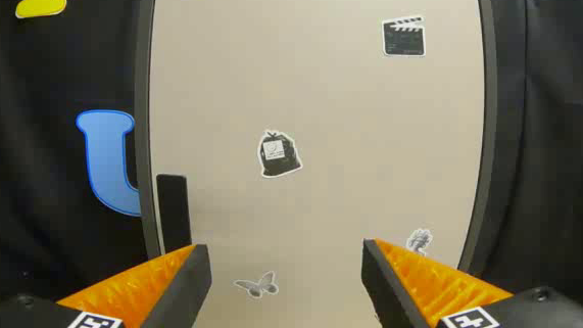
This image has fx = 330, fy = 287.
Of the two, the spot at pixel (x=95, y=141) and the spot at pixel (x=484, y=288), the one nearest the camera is the spot at pixel (x=484, y=288).
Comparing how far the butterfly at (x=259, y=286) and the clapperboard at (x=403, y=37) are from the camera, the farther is the butterfly.
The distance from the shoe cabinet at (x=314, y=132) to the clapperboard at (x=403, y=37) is 14.2 cm.
